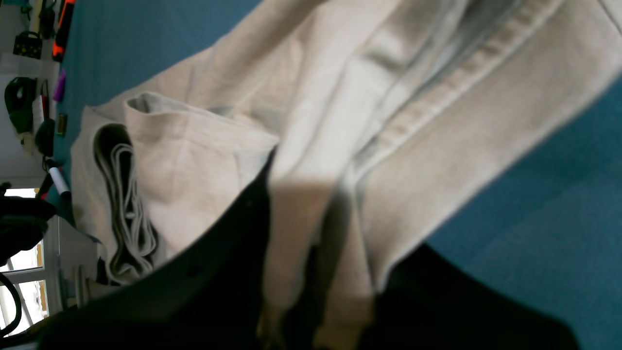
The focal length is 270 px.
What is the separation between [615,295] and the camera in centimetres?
5.8

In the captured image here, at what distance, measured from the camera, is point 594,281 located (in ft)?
0.198

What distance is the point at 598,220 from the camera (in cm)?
6.0

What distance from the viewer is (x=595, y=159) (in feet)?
0.199

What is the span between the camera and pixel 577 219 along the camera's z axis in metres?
0.062

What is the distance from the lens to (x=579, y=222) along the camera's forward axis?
2.45 inches

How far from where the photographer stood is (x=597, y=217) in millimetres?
60

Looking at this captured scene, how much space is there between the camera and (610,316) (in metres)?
0.059

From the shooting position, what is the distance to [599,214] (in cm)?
6.0
